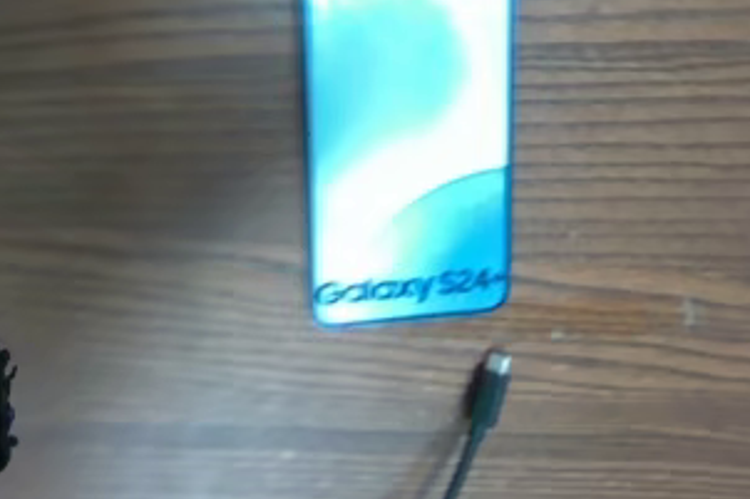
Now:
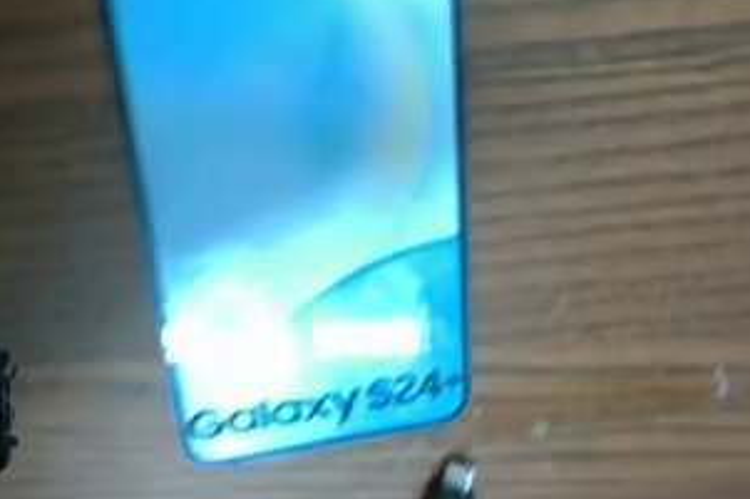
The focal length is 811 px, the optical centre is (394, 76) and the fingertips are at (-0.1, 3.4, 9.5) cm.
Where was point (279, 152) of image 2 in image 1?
[396, 99]
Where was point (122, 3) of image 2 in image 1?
out of view
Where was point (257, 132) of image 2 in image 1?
[385, 85]
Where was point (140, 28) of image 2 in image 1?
[321, 14]
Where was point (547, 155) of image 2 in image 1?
[565, 121]
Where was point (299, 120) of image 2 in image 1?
[411, 79]
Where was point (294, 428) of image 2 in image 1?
[387, 303]
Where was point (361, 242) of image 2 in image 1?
[440, 166]
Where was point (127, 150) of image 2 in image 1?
[302, 91]
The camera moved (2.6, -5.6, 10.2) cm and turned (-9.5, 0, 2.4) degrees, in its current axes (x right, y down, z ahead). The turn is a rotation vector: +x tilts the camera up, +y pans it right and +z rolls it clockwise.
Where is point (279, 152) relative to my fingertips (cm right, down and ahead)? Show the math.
Same point in image 1: (396, 99)
Lens distortion: small
With the camera's turn undone = (396, 99) rotated by (9.5, 0, -2.4) degrees = (394, -36)
Shift in y = -36 - 152 = -188 px
Pixels from centre = -36 - 76 = -112 px
Depth = (focal length · move down - pixels from centre · move ahead) / shift = (811 · (-5.6) - (-112) · 10.2) / (-188) = (-4541.6 - (-1142.4)) / (-188) = -3399.2 / (-188) = 18.1 cm
Right of the camera = (x - centre x) · depth / focal length = (279 - 394) · 18.1 / 811 = -2.6 cm
Down from the camera = (y - centre y) · depth / focal length = (152 - 76) · 18.1 / 811 = 1.7 cm
Offset = (right, down, depth) - fingertips = (-2.6, 1.7, 18.1) - (-0.1, 3.4, 9.5) = (-2.5, -1.7, 8.6) cm
Between the fingers? no
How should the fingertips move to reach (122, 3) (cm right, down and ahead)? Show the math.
Same point in image 1: out of view, so can't triangulate
Depth by eye ≈ 16.3 cm
Right of the camera = (x - centre x) · depth / focal length = (122 - 394) · 16.3 / 811 = -5.5 cm
Down from the camera = (y - centre y) · depth / focal length = (3 - 76) · 16.3 / 811 = -1.5 cm
Offset = (right, down, depth) - fingertips = (-5.5, -1.5, 16.3) - (-0.1, 3.4, 9.5) = (-5.4, -4.9, 6.8) cm
Between the fingers? no
